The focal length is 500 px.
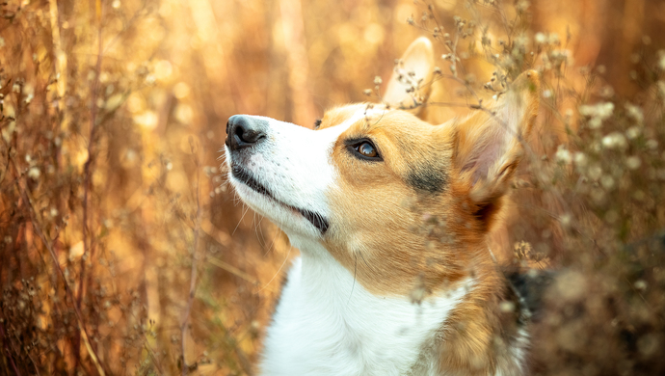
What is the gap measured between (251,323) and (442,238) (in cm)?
181

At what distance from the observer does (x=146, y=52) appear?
414 cm

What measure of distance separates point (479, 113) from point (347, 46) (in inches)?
134

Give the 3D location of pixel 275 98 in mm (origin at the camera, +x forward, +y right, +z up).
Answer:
(5723, -653, 1015)

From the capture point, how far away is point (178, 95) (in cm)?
446

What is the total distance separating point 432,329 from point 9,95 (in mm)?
2758

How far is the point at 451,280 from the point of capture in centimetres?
248

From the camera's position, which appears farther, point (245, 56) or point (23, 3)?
point (245, 56)

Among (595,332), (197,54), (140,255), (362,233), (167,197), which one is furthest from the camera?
(197,54)

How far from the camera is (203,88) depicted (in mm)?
5719

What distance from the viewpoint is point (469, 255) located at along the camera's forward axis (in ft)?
8.29

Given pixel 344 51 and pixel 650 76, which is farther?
pixel 344 51

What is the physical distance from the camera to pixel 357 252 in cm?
248

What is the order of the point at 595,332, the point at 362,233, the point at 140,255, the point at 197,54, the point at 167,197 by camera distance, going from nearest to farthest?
the point at 595,332
the point at 362,233
the point at 167,197
the point at 140,255
the point at 197,54

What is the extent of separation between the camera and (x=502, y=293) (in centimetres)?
255

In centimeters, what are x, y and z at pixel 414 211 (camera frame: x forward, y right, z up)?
(253, 41, -12)

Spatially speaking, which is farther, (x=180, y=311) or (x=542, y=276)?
(x=180, y=311)

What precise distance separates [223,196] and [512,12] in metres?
3.47

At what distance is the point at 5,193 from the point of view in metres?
2.72

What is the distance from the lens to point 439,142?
274 cm

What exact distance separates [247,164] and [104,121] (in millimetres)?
1225

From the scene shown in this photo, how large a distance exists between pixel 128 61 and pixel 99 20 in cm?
107

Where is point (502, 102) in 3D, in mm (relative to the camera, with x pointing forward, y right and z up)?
(2252, 762, 382)
